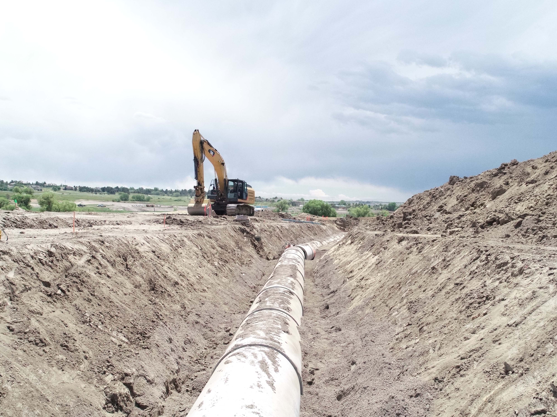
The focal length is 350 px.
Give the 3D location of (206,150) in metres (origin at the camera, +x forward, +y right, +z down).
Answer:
(24.03, -4.91, -3.96)

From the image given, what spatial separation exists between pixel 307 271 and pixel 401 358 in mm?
12834

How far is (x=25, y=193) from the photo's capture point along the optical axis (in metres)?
52.1

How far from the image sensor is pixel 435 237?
1090 cm

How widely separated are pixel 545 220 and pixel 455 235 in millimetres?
2391

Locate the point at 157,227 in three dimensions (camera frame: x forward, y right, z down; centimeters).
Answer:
(1686, -578, 94)

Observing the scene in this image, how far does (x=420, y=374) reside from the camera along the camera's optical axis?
5511 millimetres

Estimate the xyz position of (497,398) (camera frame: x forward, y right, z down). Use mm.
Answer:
(3944, 2538, 2207)

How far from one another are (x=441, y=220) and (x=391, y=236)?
2.16 m

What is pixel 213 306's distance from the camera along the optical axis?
35.6 ft

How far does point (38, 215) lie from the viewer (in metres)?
15.6

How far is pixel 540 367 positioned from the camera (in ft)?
12.8

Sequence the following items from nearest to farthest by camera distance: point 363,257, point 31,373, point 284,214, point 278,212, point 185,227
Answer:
point 31,373 → point 363,257 → point 185,227 → point 284,214 → point 278,212

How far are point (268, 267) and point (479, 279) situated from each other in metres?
13.5

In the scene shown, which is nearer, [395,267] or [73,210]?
[395,267]

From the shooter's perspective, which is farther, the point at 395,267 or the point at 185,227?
the point at 185,227

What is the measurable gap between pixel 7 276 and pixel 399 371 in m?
6.92

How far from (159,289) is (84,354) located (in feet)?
11.7

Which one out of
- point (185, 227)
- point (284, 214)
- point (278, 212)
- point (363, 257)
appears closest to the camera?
point (363, 257)

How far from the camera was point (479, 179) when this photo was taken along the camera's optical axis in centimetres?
1547

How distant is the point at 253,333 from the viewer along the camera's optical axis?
6.40 metres

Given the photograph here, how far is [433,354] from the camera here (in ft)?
18.9

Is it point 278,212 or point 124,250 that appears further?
point 278,212
